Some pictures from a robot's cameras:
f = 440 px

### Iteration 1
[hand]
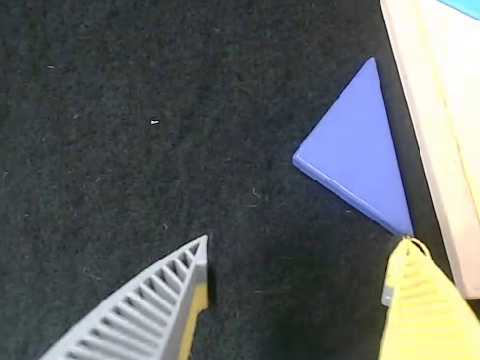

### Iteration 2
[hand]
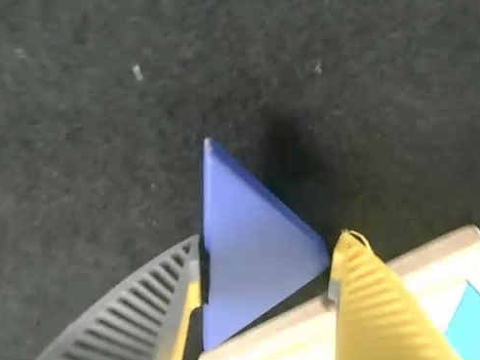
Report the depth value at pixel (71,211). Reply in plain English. It's 14.1 centimeters away.

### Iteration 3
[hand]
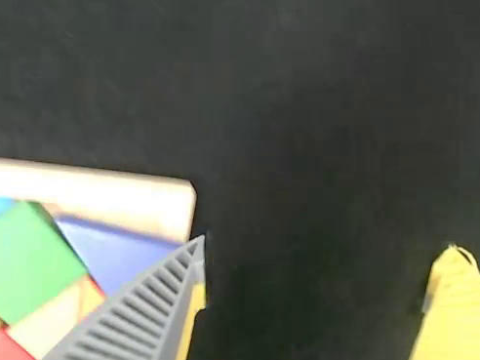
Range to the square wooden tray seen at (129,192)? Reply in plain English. The camera is 15.2 centimeters from the square wooden tray seen at (129,192).
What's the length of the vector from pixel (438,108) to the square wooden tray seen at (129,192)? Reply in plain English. Close to 11.7 centimeters.
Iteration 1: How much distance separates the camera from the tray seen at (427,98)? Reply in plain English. Somewhere near 15.1 centimeters.
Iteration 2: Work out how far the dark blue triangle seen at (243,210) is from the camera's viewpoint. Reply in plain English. 12.1 centimeters or so.
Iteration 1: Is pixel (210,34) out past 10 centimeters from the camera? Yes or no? Yes
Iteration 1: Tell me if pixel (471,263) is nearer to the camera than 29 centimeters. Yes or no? Yes
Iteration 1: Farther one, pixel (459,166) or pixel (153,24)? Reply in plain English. I'd go with pixel (153,24).
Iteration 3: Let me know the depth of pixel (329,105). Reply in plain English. Depth: 15.9 centimeters.
